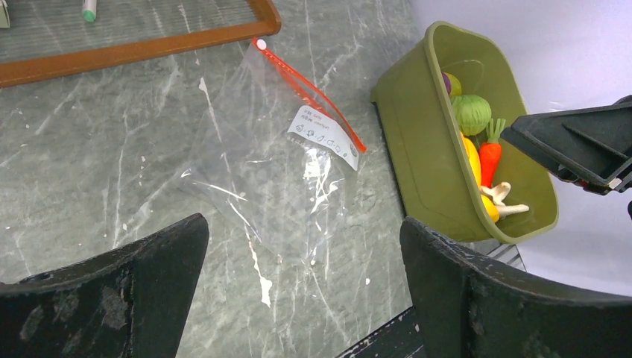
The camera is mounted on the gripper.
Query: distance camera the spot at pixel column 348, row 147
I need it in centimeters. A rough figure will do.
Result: 52 cm
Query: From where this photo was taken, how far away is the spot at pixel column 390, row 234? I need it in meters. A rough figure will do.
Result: 0.57 m
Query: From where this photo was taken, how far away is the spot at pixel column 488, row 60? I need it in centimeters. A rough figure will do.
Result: 66 cm
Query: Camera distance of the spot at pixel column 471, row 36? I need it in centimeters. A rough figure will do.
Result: 60 cm
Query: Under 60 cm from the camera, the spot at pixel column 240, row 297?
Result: yep
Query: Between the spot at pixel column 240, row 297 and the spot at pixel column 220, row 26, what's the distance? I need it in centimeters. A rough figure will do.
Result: 40 cm
